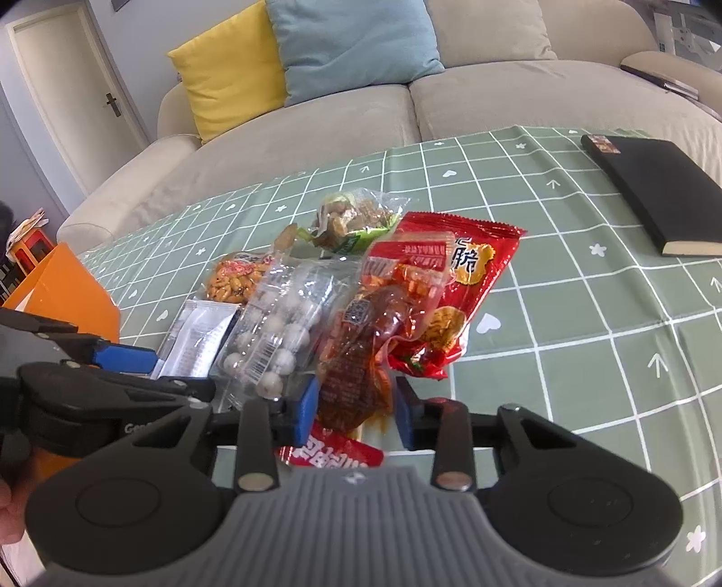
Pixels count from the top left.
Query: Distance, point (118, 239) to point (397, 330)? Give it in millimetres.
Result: 665 mm
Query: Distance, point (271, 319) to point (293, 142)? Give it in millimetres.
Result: 459 mm
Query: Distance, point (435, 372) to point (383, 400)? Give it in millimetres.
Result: 27 mm
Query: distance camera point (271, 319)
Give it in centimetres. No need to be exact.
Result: 20 cm
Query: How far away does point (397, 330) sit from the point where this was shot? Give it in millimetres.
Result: 156 mm
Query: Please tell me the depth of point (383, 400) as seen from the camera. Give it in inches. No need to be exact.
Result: 6 in
